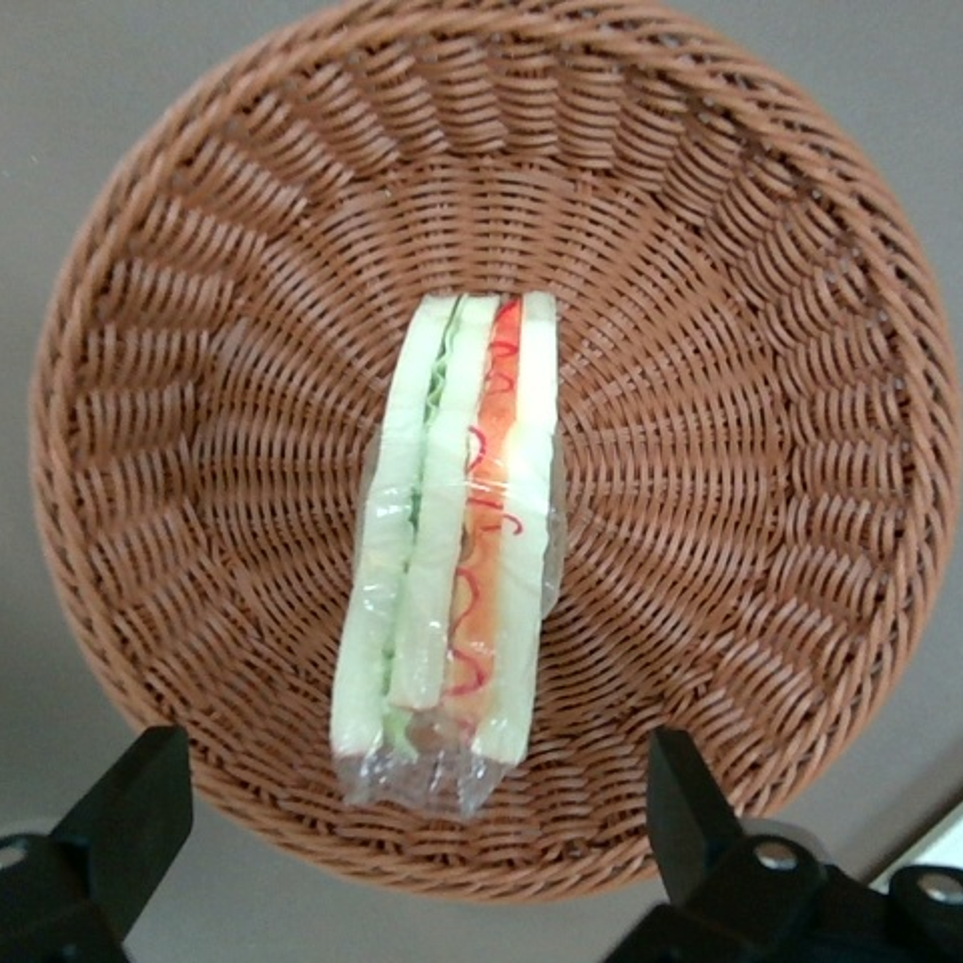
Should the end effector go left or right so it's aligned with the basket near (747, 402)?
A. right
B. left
A.
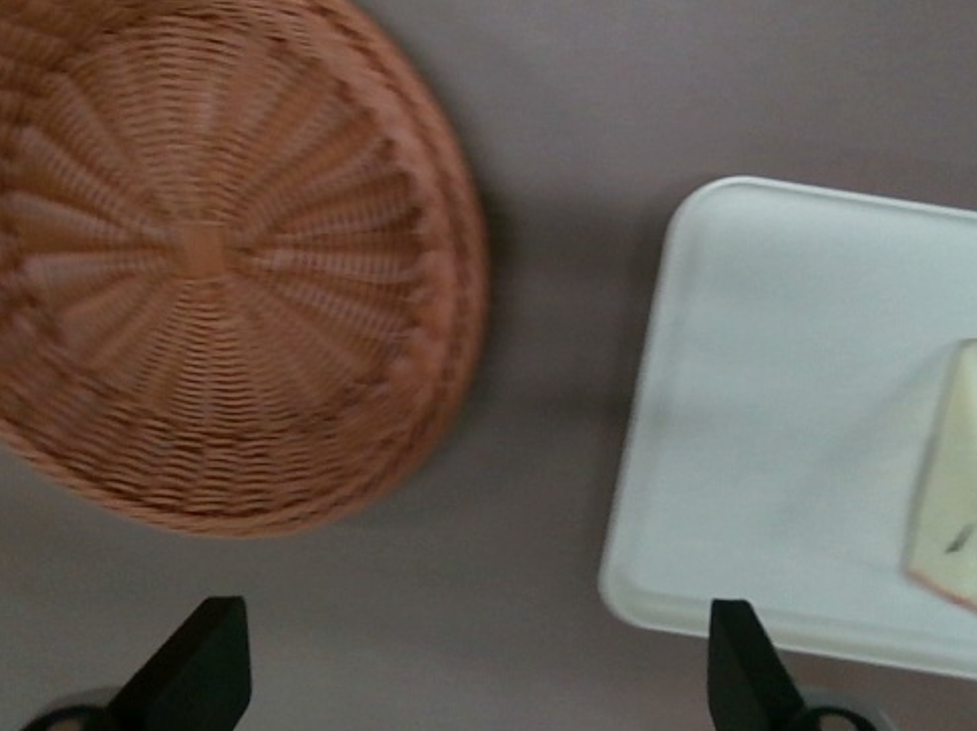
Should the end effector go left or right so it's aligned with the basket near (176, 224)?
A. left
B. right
A.
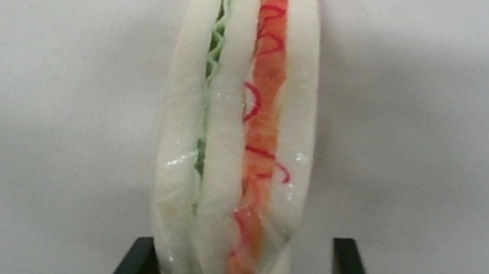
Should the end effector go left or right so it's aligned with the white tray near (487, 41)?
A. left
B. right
B.
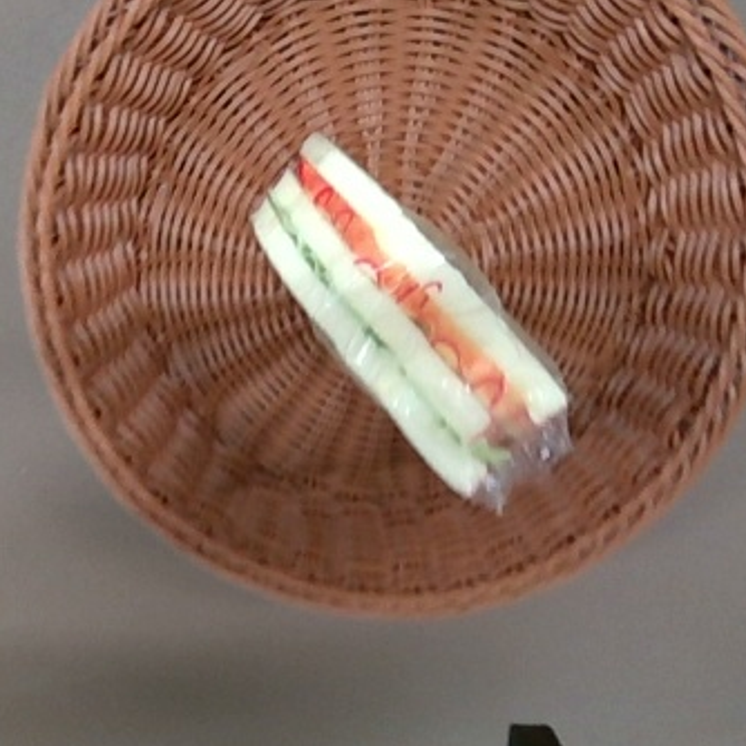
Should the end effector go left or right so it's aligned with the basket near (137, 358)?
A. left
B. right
A.
